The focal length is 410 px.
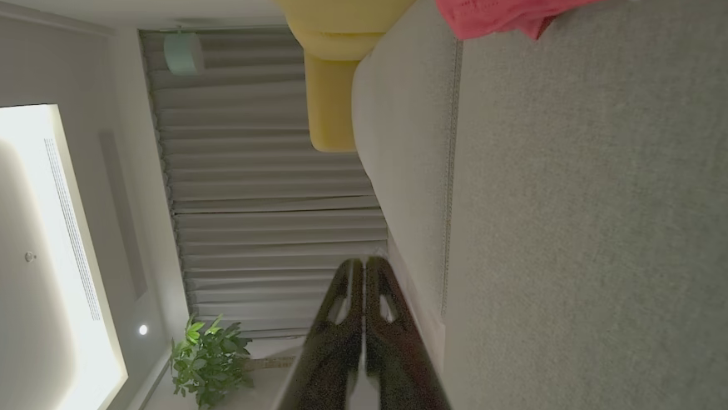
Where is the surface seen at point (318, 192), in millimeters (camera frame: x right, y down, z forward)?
(-432, -117, 3883)

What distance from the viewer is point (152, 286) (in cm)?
392.5

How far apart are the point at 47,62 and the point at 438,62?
10.221 ft

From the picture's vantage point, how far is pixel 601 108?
170 mm

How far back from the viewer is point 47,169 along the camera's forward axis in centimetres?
276.9

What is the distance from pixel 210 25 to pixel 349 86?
4.676ft

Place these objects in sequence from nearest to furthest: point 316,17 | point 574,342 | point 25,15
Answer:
point 574,342, point 316,17, point 25,15

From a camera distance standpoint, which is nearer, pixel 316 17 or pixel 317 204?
pixel 316 17

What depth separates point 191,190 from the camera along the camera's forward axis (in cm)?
381.1

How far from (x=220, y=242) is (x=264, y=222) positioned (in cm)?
48.6

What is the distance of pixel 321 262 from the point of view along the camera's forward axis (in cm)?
406.3

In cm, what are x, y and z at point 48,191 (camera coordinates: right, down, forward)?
(-215.4, -9.5, 275.3)

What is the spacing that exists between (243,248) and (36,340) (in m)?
1.788

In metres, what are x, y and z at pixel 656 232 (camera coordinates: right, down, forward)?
(0.102, 0.010, 0.142)

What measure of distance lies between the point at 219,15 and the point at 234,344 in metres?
2.498

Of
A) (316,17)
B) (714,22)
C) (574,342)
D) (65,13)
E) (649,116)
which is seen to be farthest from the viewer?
(65,13)

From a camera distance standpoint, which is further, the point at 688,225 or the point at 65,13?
the point at 65,13

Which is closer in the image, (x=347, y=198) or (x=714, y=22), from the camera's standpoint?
(x=714, y=22)

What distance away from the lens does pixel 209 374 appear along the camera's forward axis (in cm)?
322.0

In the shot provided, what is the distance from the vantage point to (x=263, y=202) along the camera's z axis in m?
3.878

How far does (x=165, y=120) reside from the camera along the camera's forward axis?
11.977 feet

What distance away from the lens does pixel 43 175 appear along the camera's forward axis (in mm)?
2723

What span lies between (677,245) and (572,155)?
0.217 feet
